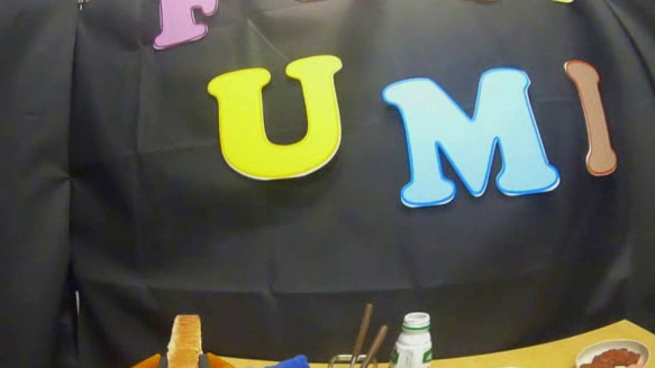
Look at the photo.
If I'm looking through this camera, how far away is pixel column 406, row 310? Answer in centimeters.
around 71.4 centimeters

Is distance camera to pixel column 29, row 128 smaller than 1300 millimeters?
yes

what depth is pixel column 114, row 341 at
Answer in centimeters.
around 76.8 centimeters

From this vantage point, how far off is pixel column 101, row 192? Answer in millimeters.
around 836 millimeters

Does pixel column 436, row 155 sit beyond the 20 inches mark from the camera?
yes

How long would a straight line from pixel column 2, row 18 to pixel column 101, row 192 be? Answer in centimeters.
around 66.4 centimeters

